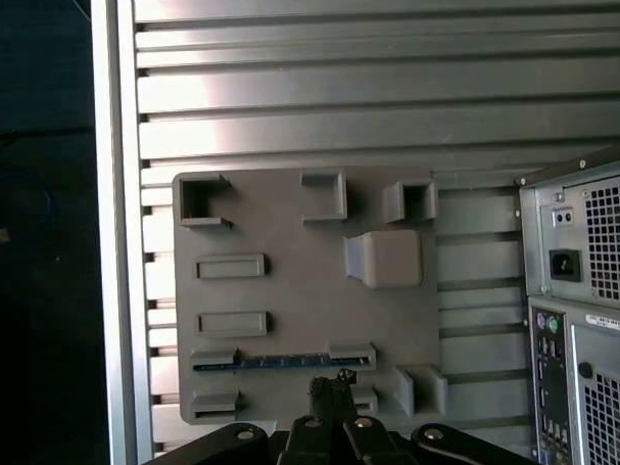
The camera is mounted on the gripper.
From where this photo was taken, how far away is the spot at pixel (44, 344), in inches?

Approximately 44.5 inches.

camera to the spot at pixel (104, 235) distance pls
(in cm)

33.7 centimetres or so.

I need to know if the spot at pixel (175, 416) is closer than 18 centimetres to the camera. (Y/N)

N.

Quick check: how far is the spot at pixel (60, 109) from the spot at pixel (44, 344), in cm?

~68.1 centimetres

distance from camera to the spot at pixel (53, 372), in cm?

112.7 centimetres, roughly.

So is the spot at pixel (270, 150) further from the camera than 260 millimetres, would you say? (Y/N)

Y.

